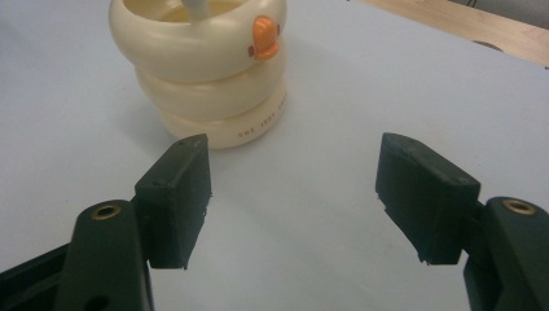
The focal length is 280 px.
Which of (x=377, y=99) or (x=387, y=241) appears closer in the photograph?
(x=387, y=241)

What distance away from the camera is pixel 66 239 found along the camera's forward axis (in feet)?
0.596

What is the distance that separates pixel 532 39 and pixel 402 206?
0.360 metres

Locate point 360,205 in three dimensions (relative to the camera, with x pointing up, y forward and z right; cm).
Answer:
(-3.4, 18.8, 5.8)

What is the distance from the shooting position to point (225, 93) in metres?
0.165

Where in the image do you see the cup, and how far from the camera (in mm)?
(200, 71), 149 mm

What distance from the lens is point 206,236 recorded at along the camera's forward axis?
0.180 metres

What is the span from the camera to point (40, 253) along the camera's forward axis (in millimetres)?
177

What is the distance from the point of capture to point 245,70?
16.0 centimetres

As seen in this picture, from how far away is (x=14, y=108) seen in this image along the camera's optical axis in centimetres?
24.8

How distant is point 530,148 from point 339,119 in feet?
0.461

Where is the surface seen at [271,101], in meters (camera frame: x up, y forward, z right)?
(0.037, 0.194, -0.002)

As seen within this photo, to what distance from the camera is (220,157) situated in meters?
0.212

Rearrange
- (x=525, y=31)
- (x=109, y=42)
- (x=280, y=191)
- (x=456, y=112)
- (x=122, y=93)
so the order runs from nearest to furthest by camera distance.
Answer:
1. (x=280, y=191)
2. (x=456, y=112)
3. (x=122, y=93)
4. (x=109, y=42)
5. (x=525, y=31)

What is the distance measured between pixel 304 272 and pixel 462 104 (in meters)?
0.191

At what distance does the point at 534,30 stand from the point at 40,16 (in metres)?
0.570

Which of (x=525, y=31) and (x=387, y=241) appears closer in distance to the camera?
(x=387, y=241)

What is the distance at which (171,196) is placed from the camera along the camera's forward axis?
7.0 cm
